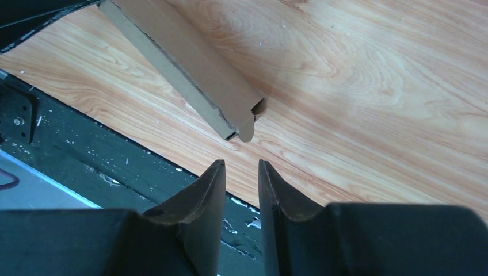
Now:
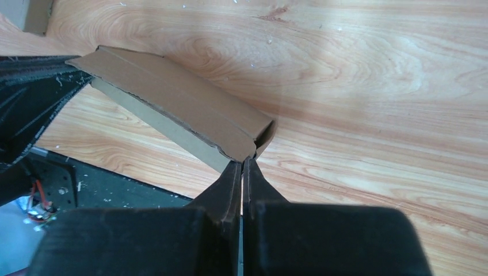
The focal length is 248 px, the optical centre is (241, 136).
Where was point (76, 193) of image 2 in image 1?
[34, 127]
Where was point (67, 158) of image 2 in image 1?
[31, 88]
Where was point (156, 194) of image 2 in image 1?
[127, 146]
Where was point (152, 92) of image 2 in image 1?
[171, 39]
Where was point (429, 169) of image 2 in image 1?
[383, 174]
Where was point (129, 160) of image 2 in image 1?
[106, 105]
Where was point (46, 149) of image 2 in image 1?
[7, 71]
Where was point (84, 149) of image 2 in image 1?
[56, 83]
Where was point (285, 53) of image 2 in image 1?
[294, 41]
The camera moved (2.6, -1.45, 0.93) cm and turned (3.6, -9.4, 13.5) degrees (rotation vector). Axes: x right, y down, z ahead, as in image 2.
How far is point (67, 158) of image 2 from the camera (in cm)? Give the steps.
In image 1: (31, 88)
Lens distortion: small
With the camera's turn undone = (31, 88) rotated by (-3.6, 9.4, -13.5) degrees = (90, 148)
Disparity in x = 90 − 67 = 23 px
Pixels from centre = 90 − 241 = -151 px
Depth = (focal length × move right − pixels from centre × move ahead) ÷ disparity = (248 × 2.6 − (-151) × 0.93) ÷ 23 = (644.8 − (-140.43)) ÷ 23 = 785.23 ÷ 23 = 34.1 cm
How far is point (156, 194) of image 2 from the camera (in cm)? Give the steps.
In image 1: (127, 146)
Lens distortion: small
With the camera's turn undone = (127, 146) rotated by (-3.6, 9.4, -13.5) degrees = (179, 181)
Disparity in x = 179 − 156 = 23 px
Pixels from centre = 179 − 241 = -62 px
Depth = (focal length × move right − pixels from centre × move ahead) ÷ disparity = (248 × 2.6 − (-62) × 0.93) ÷ 23 = (644.8 − (-57.66)) ÷ 23 = 702.46 ÷ 23 = 30.5 cm
